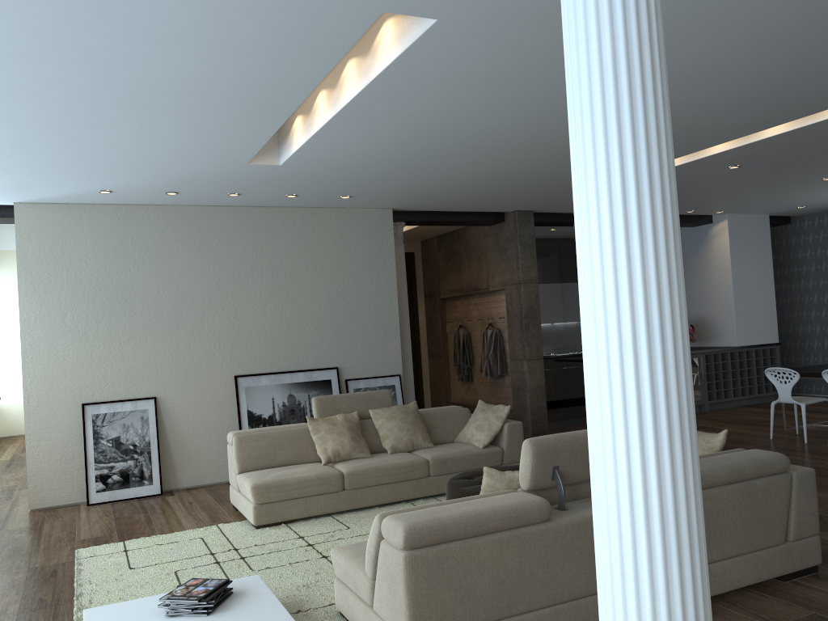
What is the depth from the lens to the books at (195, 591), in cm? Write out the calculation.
Edges: (159, 601), (230, 580)
Real span parallel to the image plane ≈ 37.5 cm
Span in pixels = √((230 − 159)² + (601 − 580)²) = 74 px
Focal length ≈ 720 px
Depth = focal length × real span / span in pixels = 720 × 37.5 / 74 = 364.9 cm
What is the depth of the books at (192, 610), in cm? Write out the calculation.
Edges: (166, 611), (212, 609)
Real span parallel to the image plane ≈ 23.9 cm
Span in pixels = √((212 − 166)² + (611 − 609)²) = 46 px
Depth = focal length × real span / span in pixels = 720 × 23.9 / 46 = 374.1 cm
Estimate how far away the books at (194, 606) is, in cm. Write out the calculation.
Edges: (159, 606), (232, 589)
Real span parallel to the image plane ≈ 38.4 cm
Span in pixels = √((232 − 159)² + (606 − 589)²) = 75 px
Depth = focal length × real span / span in pixels = 720 × 38.4 / 75 = 368.6 cm
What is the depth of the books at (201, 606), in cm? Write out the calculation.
Edges: (165, 609), (232, 591)
Real span parallel to the image plane ≈ 35.3 cm
Span in pixels = √((232 − 165)² + (609 − 591)²) = 69 px
Depth = focal length × real span / span in pixels = 720 × 35.3 / 69 = 368.3 cm
